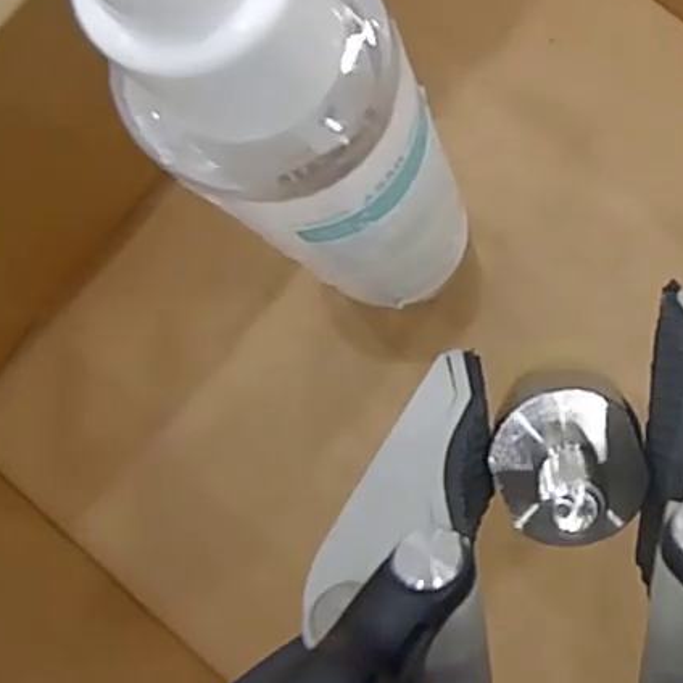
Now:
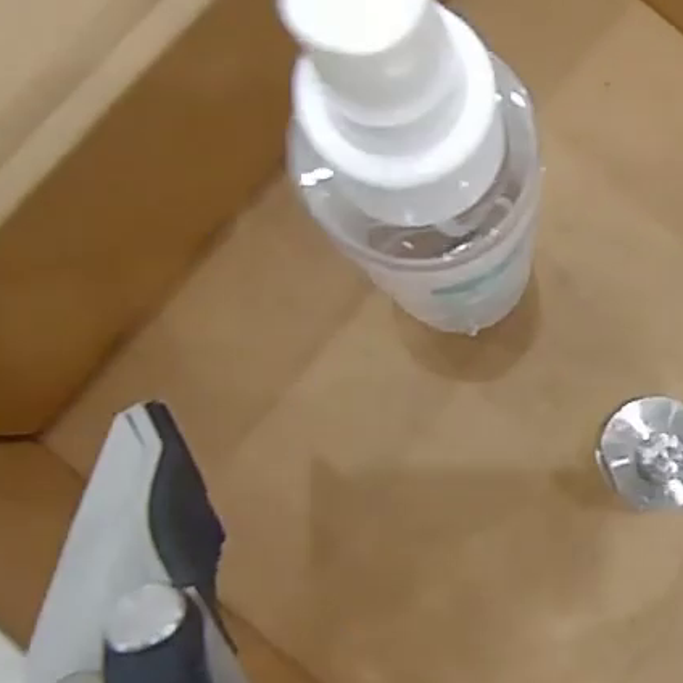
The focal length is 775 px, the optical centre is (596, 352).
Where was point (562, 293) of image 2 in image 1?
[504, 263]
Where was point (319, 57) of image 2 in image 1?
out of view
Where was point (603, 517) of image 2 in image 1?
hidden
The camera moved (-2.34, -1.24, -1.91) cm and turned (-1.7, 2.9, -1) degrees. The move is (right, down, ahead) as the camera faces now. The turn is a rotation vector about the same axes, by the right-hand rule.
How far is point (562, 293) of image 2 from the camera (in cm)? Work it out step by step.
Same point in image 1: (504, 263)
Lens distortion: small
With the camera's turn undone = (504, 263) rotated by (1.7, -2.9, 1) degrees = (465, 237)
Disparity in x = 465 − 562 = -97 px
Pixels from centre = 465 − 596 = -131 px
Depth = (focal length × move right − pixels from centre × move ahead) / disparity = (775 × (-2.34) − (-131) × (-1.91)) / (-97) = (-1813.5 − 250.21) / (-97) = -2063.71 / (-97) = 21.3 cm
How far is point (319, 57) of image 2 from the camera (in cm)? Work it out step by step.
Same point in image 1: out of view, so can't triangulate
Estimated depth ≈ 7.9 cm
